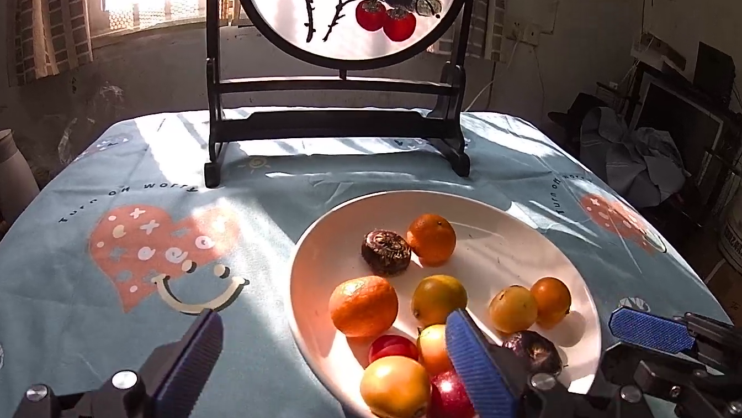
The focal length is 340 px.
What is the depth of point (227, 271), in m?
0.28
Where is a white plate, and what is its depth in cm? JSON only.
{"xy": [497, 252], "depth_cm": 31.1}
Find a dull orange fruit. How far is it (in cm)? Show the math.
Pixel: (365, 303)
Edge pixels: (329, 314), (397, 300)
Apparent size = √((397 - 329)² + (314 - 300)²) = 69 px
Physical size ≈ 4.5 cm
Distance = focal length × physical size / apparent size = 340 × 4.5 / 69 = 22.2 cm
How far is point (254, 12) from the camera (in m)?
0.37
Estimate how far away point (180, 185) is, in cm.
38.3
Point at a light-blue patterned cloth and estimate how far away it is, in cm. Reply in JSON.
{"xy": [64, 308], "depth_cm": 21.1}
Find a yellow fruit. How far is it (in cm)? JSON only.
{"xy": [395, 385], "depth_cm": 15.5}
